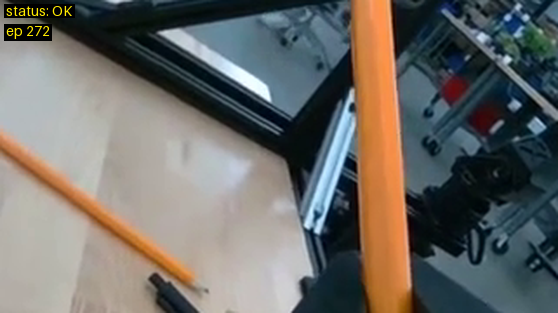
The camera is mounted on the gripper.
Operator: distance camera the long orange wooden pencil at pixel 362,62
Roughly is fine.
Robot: 103 mm
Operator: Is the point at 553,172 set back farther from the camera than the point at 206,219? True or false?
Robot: true
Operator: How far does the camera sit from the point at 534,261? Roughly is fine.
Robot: 3930 mm
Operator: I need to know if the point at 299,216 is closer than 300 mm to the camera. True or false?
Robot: false
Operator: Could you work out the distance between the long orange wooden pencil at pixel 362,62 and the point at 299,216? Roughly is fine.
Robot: 427 mm
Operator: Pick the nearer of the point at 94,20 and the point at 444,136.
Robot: the point at 94,20
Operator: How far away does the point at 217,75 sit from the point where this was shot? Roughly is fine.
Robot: 612 mm
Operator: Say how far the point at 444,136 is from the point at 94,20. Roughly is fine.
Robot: 3812 mm
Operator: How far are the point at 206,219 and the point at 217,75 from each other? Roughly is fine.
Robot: 232 mm
